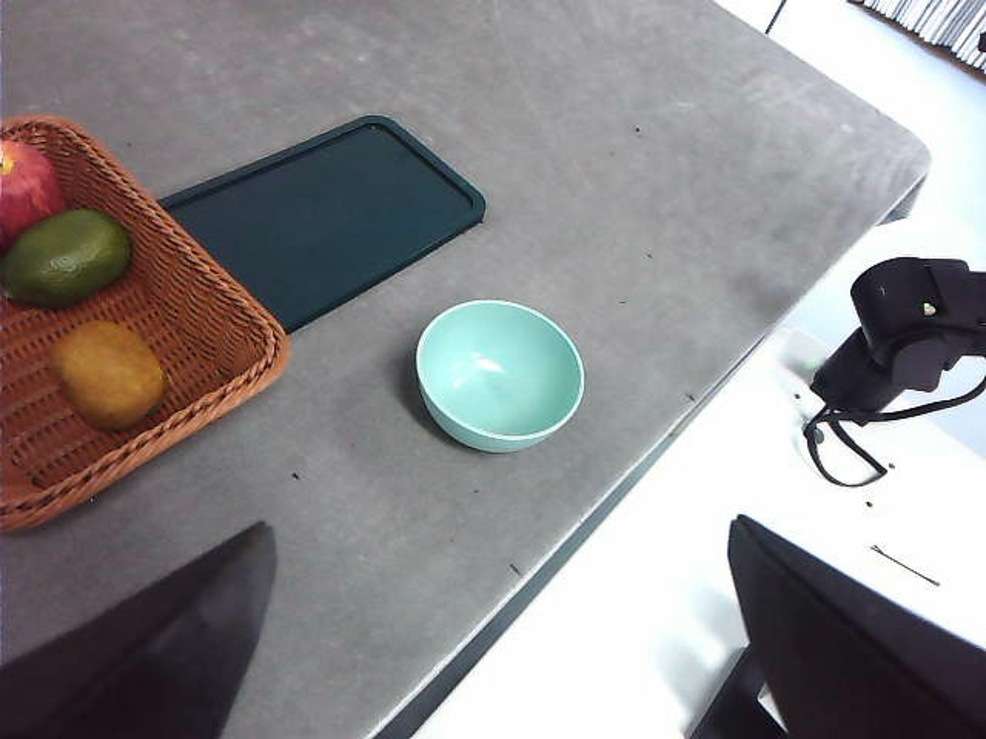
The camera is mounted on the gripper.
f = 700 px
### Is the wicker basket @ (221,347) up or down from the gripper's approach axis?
down

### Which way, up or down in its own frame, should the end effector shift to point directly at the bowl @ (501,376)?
down

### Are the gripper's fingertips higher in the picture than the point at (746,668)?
yes

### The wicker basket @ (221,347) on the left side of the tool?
yes

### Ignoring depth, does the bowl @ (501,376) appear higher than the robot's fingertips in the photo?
yes

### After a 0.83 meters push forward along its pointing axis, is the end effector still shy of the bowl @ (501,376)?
no

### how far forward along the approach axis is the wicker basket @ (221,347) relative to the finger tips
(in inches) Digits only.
13.8

